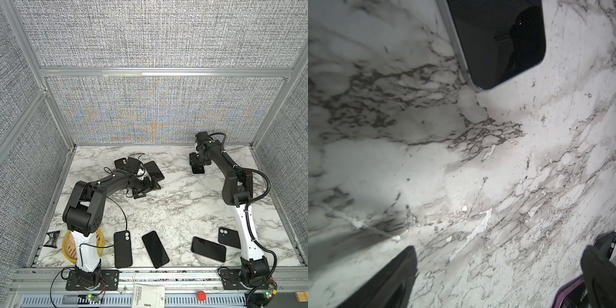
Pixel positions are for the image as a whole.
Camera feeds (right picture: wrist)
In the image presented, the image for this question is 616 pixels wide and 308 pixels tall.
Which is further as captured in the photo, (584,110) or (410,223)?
(584,110)

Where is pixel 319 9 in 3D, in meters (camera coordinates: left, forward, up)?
(0.052, 0.079, 0.051)

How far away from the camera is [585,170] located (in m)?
0.215

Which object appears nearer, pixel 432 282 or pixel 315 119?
pixel 315 119

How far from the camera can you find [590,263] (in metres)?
0.069

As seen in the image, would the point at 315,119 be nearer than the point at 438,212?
Yes

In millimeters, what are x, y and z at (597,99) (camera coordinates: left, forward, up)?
(-168, 187, 64)

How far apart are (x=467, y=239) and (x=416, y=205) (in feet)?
0.176

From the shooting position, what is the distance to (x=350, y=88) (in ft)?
0.289

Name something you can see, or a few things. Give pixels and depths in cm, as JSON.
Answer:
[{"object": "spare phone", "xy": [498, 40], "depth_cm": 10.4}]

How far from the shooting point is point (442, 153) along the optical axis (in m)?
0.113

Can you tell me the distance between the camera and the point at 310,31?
3.12 inches

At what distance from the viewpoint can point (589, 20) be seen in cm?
14.8

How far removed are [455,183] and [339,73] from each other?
0.078 meters

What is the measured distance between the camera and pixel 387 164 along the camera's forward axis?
0.102 m

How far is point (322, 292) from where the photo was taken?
103 millimetres

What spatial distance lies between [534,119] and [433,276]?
143 mm

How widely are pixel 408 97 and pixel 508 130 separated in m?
0.074
